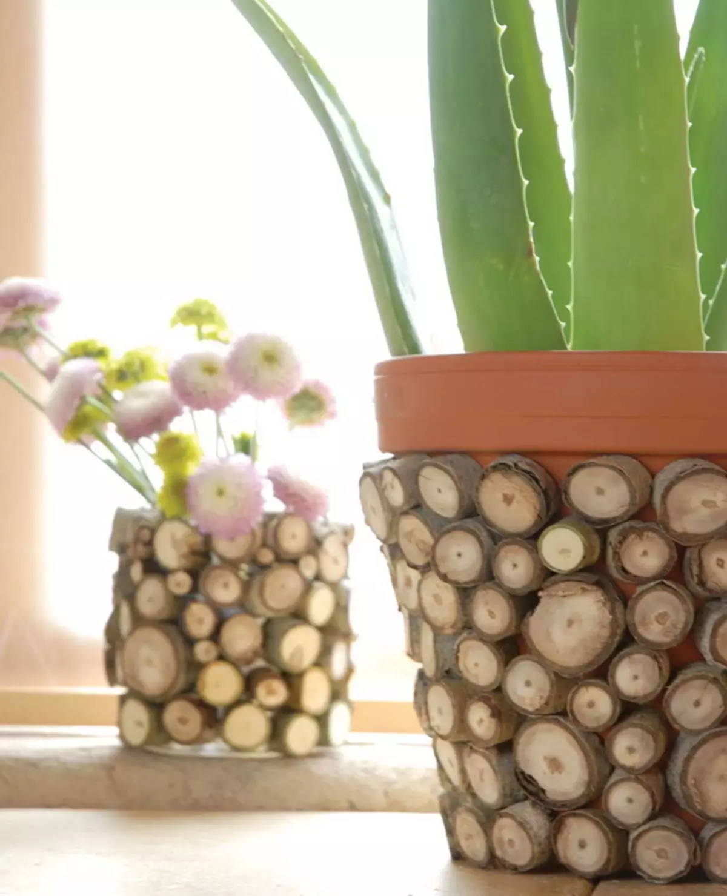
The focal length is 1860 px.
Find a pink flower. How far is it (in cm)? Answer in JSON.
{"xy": [225, 497], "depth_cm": 76.4}
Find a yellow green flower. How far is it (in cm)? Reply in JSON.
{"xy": [136, 369], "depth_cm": 82.4}
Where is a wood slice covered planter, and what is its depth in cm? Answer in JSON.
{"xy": [231, 636], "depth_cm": 77.3}
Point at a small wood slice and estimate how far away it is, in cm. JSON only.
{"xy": [575, 623], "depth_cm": 58.1}
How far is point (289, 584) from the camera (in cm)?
77.5
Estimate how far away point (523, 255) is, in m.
0.603
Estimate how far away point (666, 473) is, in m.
0.581
